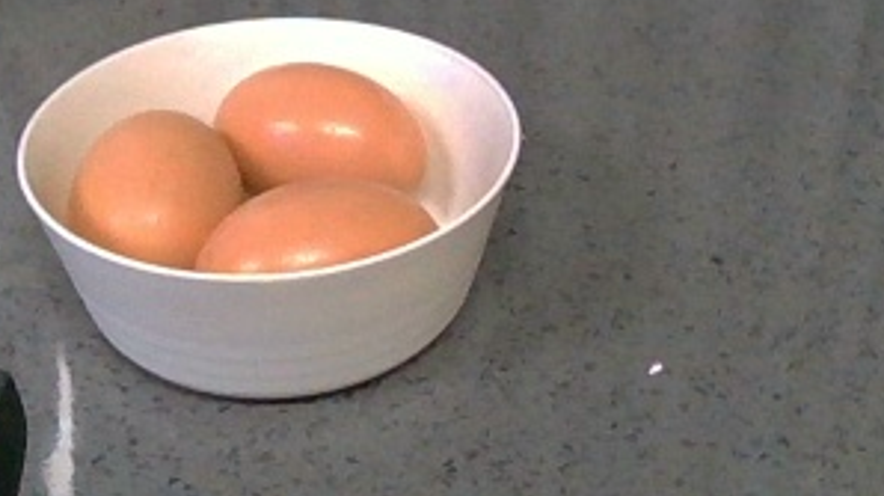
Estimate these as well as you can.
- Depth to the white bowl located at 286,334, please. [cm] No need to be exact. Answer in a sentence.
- From where the picture was taken, the white bowl located at 286,334 is about 25 cm away.
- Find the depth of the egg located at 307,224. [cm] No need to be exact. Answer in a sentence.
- From the viewpoint of this photo, the egg located at 307,224 is 25 cm away.
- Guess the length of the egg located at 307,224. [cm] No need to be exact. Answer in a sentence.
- The physical length of the egg located at 307,224 comes to roughly 5 cm.
